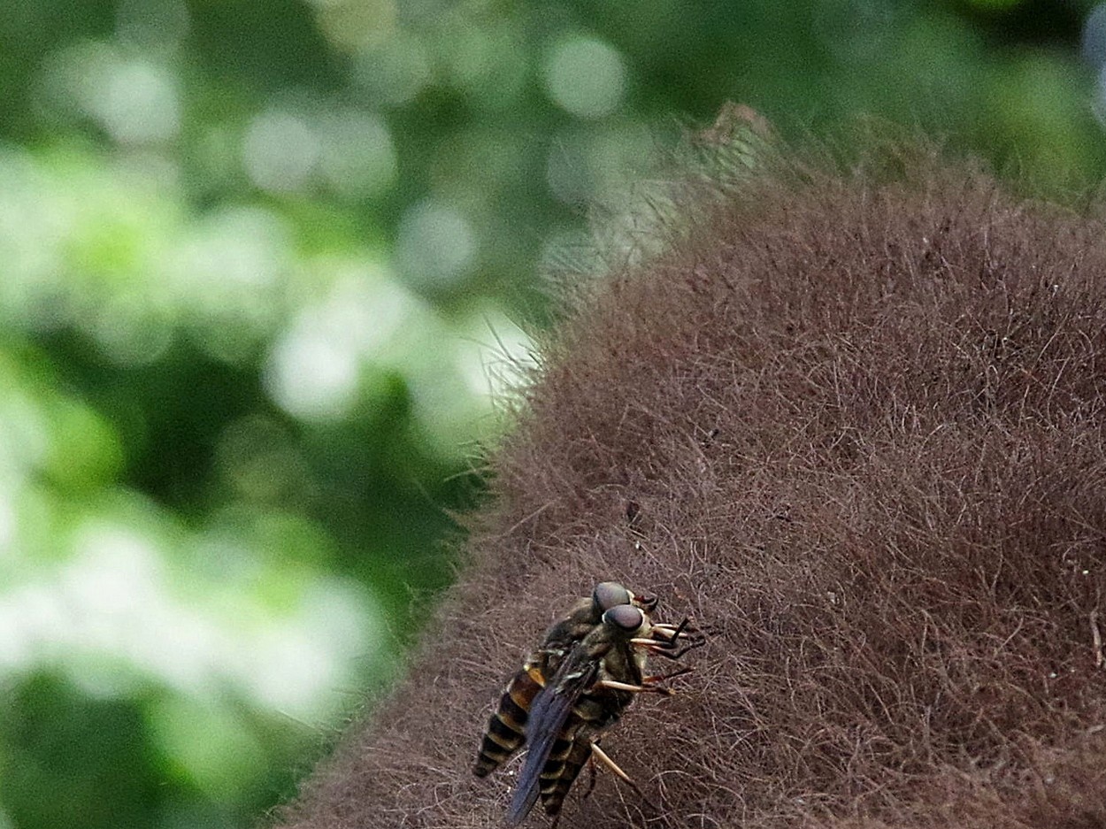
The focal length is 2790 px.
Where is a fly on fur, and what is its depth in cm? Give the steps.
Position in the image: (577, 694)
Edge pixels: (506, 822), (649, 597)
Span in pixels = √((649 − 506)² + (822 − 597)²) = 267 px
Actual span ≈ 2.1 cm
Distance = focal length × actual span ÷ span in pixels = 2790 × 2.1 ÷ 267 = 21.9 cm
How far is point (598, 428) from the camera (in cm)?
26.2
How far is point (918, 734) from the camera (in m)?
0.204
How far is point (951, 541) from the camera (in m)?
0.213
